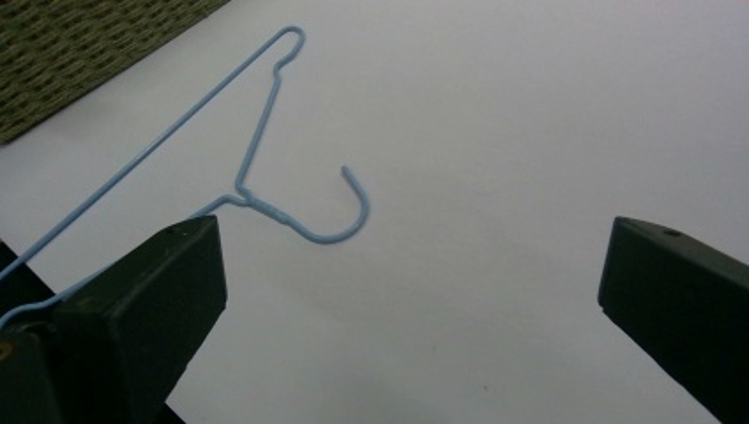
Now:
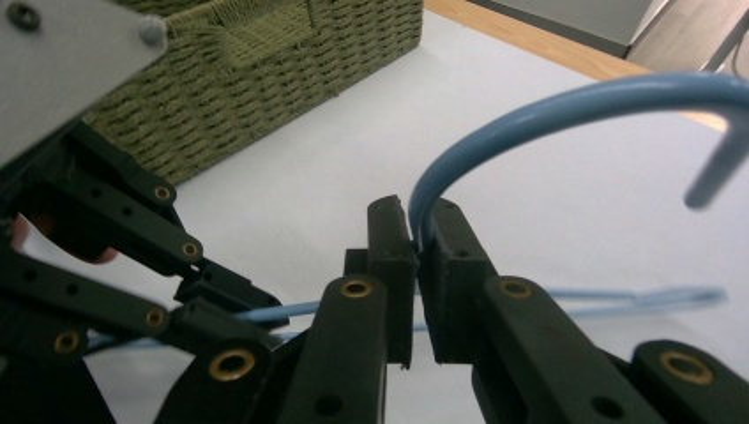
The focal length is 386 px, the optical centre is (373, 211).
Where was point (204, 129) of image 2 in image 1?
[77, 50]
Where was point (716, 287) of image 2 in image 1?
[513, 76]
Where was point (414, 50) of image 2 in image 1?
out of view
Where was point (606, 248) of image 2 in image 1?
[428, 70]
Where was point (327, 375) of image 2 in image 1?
on the gripper
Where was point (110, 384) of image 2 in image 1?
[17, 241]
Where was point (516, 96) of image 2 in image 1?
out of view
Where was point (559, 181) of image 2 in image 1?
[393, 34]
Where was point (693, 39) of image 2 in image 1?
out of view
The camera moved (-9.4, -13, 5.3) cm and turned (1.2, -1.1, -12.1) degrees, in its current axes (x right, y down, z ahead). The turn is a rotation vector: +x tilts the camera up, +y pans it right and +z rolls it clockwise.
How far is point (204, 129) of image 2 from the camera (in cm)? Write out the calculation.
In image 1: (77, 50)
Lens distortion: small
Corrected for the turn = (77, 50) rotated by (-1.2, 1.1, 12.1) degrees = (130, 5)
Shift in y = 5 - 129 = -124 px
Pixels from centre = 5 - 211 = -206 px
Depth = (focal length · move down - pixels from centre · move ahead) / shift = (386 · (-13) - (-206) · 5.3) / (-124) = (-5018 - (-1091.8)) / (-124) = -3926.2 / (-124) = 31.7 cm
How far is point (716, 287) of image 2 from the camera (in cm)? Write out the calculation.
In image 1: (513, 76)
Lens distortion: small
Corrected for the turn = (513, 76) rotated by (-1.2, 1.1, 12.1) degrees = (545, 117)
Shift in x = 545 - 716 = -171 px
Pixels from centre = 545 - 373 = 172 px
Depth = (focal length · move right - pixels from centre · move ahead) / shift = (386 · (-9.4) - 172 · 5.3) / (-171) = (-3628.4 - 911.6) / (-171) = -4540 / (-171) = 26.5 cm
